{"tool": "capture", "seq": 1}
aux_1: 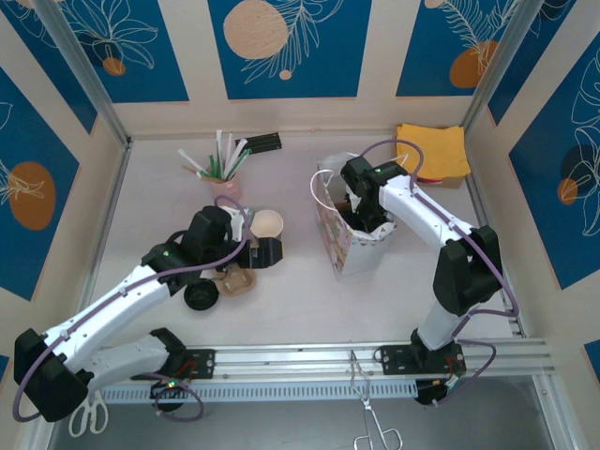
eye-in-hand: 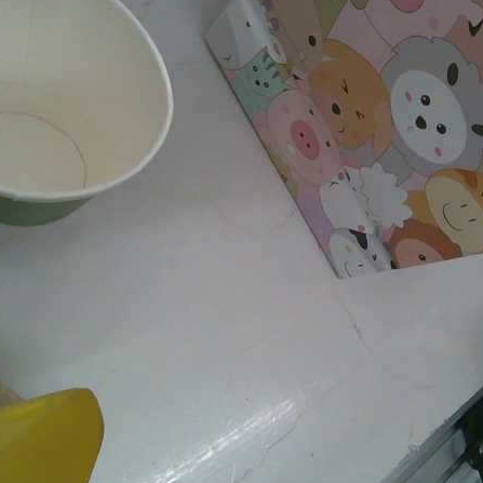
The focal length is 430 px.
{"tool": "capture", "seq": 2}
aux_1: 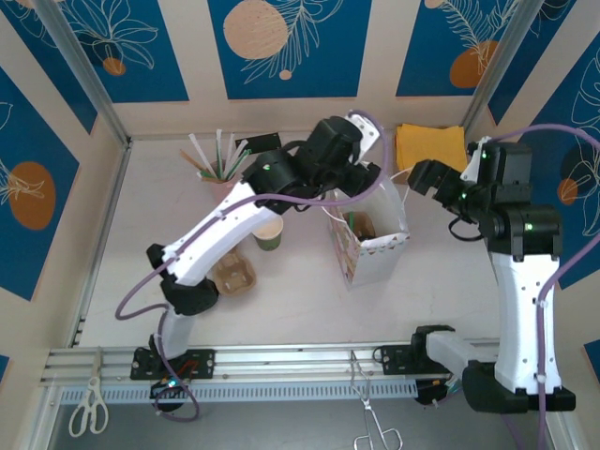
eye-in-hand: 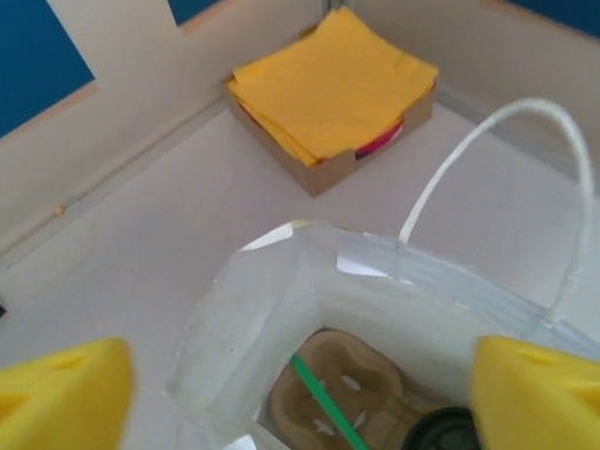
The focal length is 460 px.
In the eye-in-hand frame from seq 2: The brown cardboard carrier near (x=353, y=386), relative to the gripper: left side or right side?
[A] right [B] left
A
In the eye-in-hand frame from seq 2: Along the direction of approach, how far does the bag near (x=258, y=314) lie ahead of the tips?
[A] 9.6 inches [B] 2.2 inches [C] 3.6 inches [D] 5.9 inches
D
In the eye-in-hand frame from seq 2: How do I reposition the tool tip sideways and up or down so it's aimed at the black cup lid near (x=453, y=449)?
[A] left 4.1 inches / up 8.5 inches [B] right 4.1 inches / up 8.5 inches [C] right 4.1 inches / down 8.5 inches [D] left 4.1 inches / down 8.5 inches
C
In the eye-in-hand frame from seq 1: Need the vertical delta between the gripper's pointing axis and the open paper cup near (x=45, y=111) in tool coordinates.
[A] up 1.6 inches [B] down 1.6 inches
A
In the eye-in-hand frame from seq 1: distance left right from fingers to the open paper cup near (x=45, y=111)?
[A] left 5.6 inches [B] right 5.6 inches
A
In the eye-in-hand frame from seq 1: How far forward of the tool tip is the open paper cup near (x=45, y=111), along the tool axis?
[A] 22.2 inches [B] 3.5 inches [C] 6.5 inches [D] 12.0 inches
C
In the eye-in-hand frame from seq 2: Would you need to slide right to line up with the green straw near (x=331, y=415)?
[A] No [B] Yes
B
